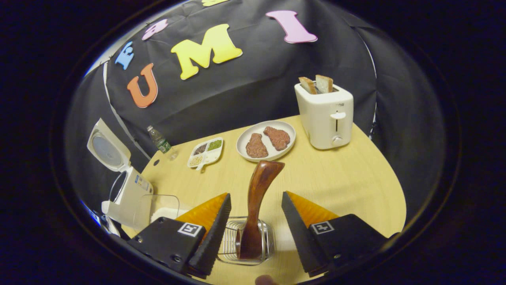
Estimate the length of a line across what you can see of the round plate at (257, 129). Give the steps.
Actual span ≈ 19.7 cm
Opposite edges: (236, 143), (295, 138)
Apparent span = √((295 - 236)² + (143 - 138)²) = 59 px
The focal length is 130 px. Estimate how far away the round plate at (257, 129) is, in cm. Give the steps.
Depth = focal length × actual span / apparent span = 130 × 19.7 / 59 = 43.4 cm
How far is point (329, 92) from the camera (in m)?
0.266
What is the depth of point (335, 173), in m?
0.243
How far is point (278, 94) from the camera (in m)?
0.542
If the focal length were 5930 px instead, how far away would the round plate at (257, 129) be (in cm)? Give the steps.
Depth = focal length × actual span / apparent span = 5930 × 19.7 / 59 = 1980.0 cm
